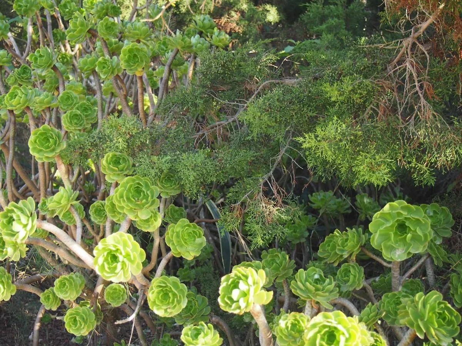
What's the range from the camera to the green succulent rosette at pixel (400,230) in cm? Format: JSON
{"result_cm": 203}
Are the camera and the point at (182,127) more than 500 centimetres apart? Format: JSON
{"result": false}
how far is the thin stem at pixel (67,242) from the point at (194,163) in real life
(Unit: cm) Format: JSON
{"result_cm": 54}
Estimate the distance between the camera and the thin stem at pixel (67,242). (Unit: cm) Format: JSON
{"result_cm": 237}
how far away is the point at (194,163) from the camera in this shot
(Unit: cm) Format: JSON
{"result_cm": 221}
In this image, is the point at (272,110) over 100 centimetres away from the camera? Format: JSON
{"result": true}
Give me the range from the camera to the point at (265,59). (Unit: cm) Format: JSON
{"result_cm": 249}
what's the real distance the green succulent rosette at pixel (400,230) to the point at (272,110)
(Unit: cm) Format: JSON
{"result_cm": 58}
